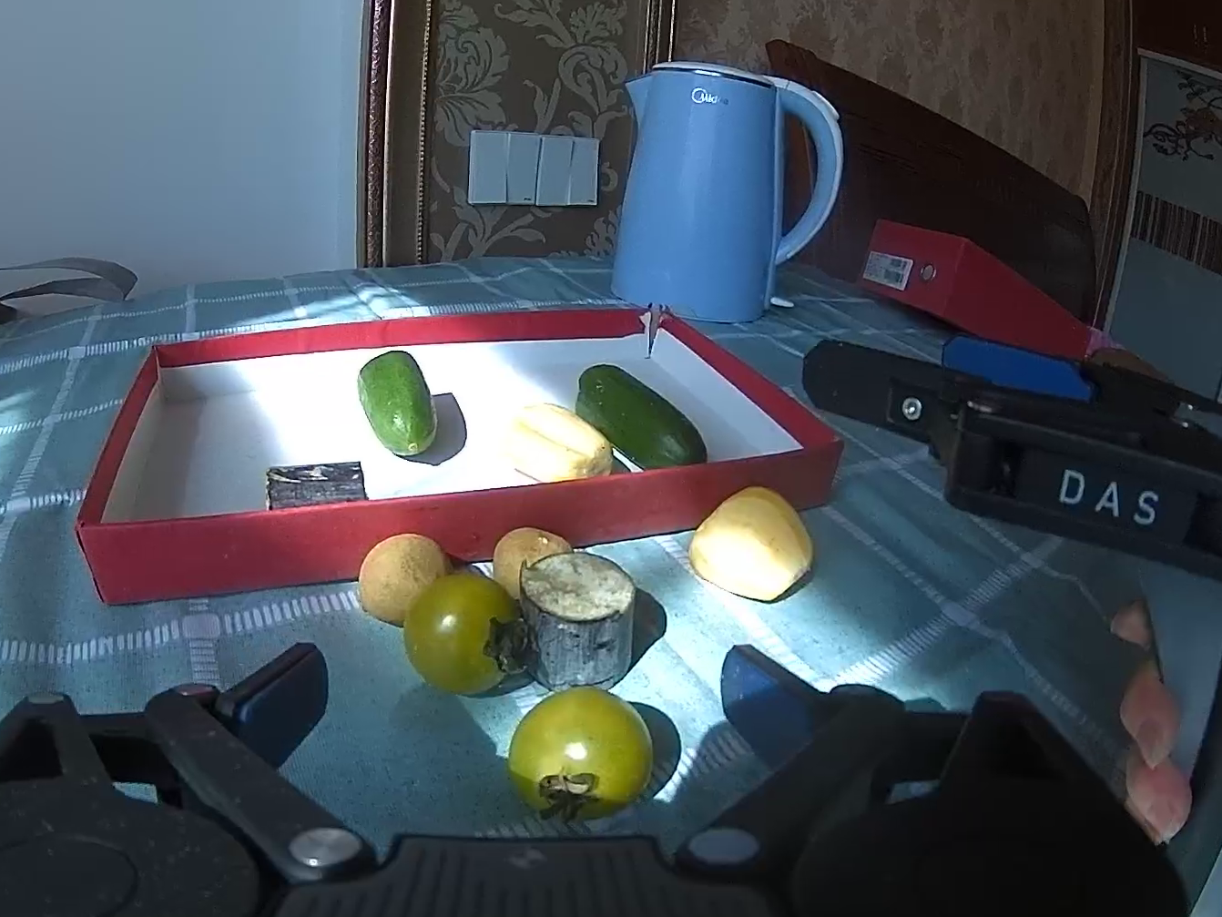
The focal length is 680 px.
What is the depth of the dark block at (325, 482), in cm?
23.1
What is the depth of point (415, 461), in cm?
30.3
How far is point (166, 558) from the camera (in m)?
0.20
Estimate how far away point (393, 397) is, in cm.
29.7
